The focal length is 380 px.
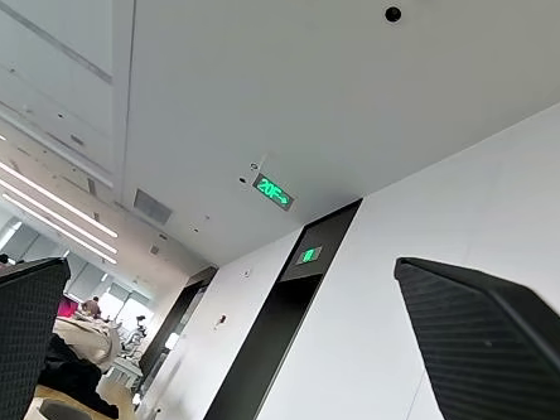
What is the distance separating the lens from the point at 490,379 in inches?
2.69

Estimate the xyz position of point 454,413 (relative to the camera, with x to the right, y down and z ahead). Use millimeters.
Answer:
(35, 41, 79)

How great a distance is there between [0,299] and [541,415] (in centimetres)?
9.1

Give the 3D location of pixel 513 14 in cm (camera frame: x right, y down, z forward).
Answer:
(79.9, -66.8, 149.0)

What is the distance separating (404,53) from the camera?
5.791 feet

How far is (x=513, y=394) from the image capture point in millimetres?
63

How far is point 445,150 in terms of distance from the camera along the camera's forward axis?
6.935 feet

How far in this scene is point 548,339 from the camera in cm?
6.0

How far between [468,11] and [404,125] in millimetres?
606

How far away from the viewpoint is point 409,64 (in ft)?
5.890

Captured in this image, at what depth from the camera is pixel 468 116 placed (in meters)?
1.892

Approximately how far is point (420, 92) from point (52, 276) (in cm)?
200.0

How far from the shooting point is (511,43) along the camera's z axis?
1572 millimetres

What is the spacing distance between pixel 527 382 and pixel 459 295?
0.019 m

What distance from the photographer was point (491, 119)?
1864 mm

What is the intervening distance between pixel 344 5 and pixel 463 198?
96.1 centimetres

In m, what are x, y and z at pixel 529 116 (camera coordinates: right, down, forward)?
(1.037, -0.383, 1.788)
